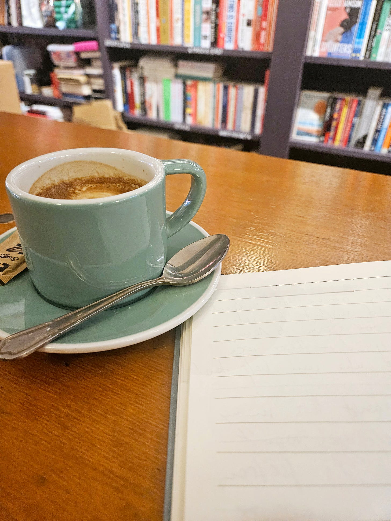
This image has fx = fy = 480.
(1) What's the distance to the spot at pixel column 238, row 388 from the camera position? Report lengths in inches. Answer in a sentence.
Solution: The camera sees the spot at pixel column 238, row 388 at a depth of 8.8 in.
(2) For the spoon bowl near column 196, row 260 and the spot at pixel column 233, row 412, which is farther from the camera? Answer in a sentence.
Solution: Comparing the spot at pixel column 233, row 412 and the spoon bowl near column 196, row 260, the more distant object is the spoon bowl near column 196, row 260.
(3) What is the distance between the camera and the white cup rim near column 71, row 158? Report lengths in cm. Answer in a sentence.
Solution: Looking through the camera, the white cup rim near column 71, row 158 is about 25.7 cm away.
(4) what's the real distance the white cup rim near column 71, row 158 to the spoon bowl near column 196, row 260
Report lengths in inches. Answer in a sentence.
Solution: The distance separating the white cup rim near column 71, row 158 and the spoon bowl near column 196, row 260 is roughly 3.4 in.
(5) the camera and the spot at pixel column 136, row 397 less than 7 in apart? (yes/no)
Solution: no
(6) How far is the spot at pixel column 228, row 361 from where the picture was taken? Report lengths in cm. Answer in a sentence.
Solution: Relative to the camera, the spot at pixel column 228, row 361 sits at a depth of 23.0 cm.
